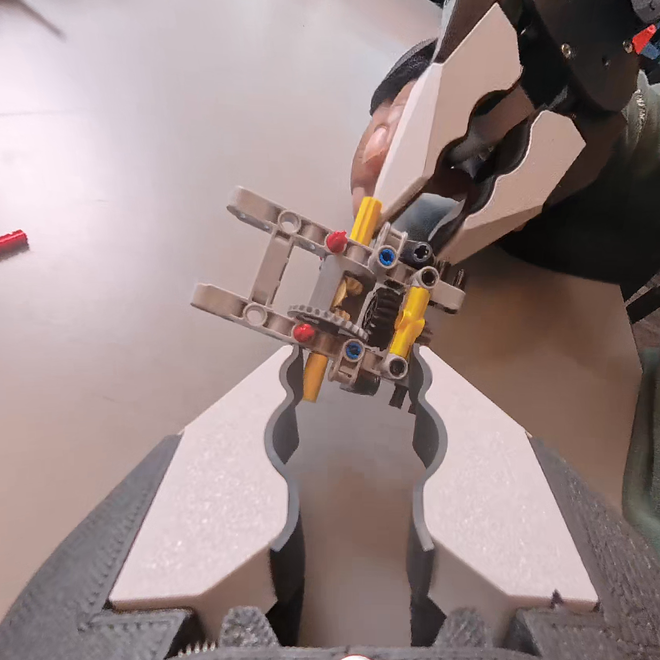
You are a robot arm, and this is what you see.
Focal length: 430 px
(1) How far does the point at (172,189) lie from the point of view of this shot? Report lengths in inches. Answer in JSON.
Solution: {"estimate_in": 8.6}
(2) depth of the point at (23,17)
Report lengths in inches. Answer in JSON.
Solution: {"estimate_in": 9.9}
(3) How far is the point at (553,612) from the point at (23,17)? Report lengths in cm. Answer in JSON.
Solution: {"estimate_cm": 32.8}
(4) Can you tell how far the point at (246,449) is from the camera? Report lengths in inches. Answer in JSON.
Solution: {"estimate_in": 3.5}
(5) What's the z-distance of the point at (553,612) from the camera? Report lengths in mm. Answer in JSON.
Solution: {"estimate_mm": 54}
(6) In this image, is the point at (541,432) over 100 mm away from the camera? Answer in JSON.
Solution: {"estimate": true}
